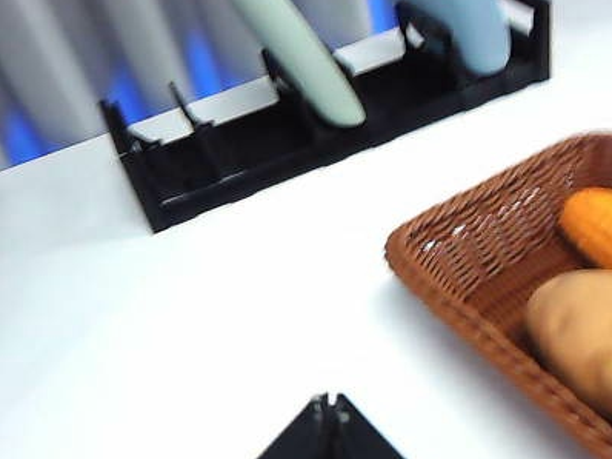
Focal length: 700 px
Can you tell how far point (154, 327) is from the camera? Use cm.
51.4
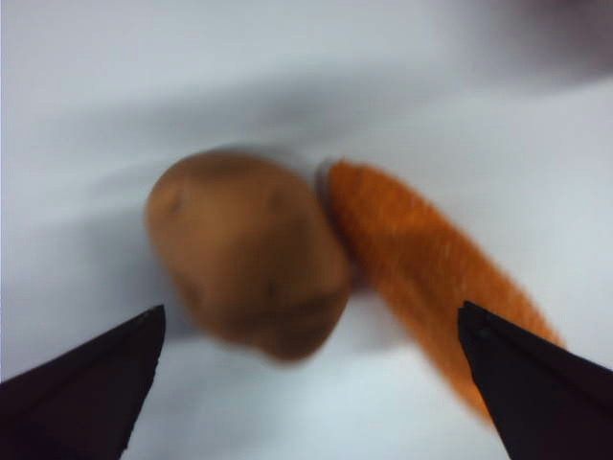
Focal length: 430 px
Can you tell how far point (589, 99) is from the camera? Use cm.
22.3
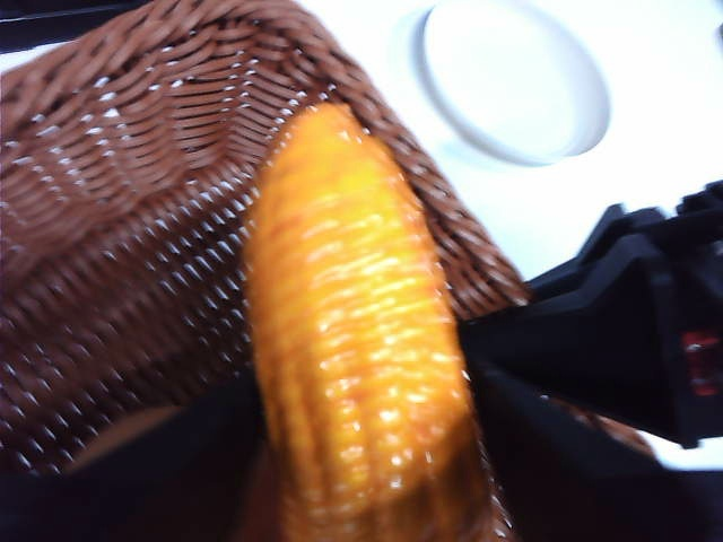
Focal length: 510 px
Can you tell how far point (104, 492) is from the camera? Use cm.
7.5
